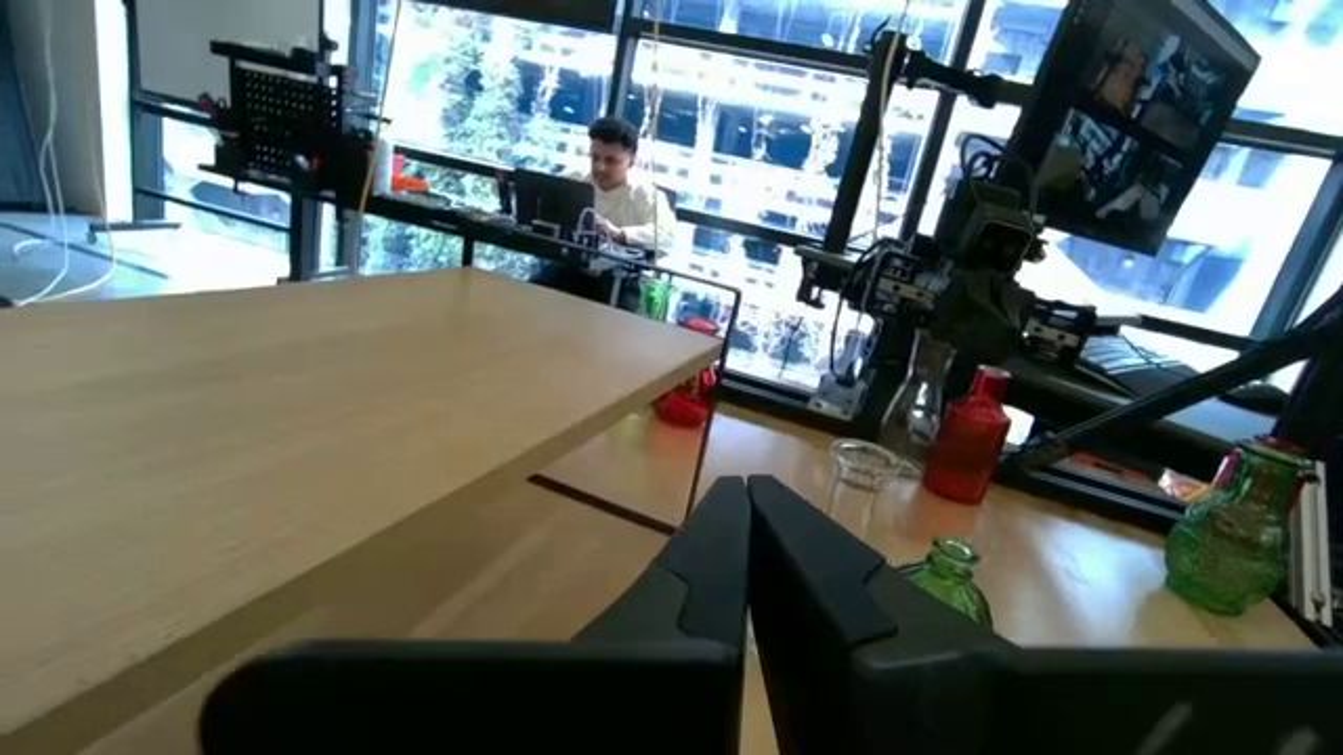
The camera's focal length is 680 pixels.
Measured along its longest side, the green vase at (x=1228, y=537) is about 0.138 m.
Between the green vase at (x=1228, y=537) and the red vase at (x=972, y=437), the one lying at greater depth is the red vase.
